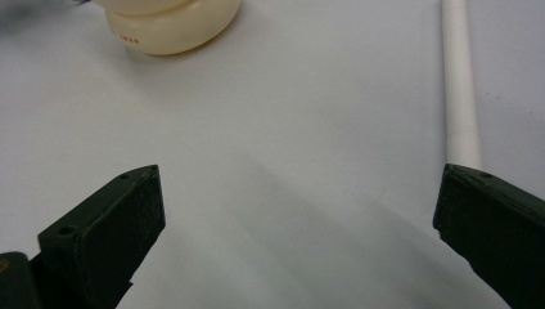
- depth at the pot @ (171, 26) (millimeters): 179
- the spot at (229, 133) camera distance (millimeters): 160
- the white stick @ (458, 84) distance to camera (millimeters): 143
- d(the spot at (350, 21), the white stick @ (458, 84)) (millimeters): 86
- the spot at (121, 90) z distance from camera (millimeters): 195
- Euclidean the spot at (440, 122)–the pot @ (171, 26) (millimeters): 169
- the spot at (350, 21) distance to camera (millimeters): 193
- the spot at (66, 16) depth estimate (millimeters): 268
